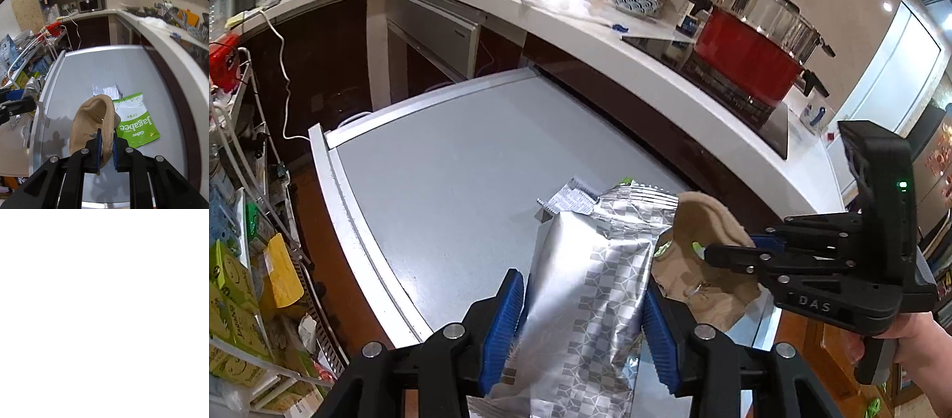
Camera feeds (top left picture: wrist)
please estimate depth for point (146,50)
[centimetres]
34.5
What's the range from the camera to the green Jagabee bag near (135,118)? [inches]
7.8
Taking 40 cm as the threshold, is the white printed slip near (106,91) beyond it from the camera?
No
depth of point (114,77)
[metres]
0.287
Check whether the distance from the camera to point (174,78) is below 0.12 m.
No
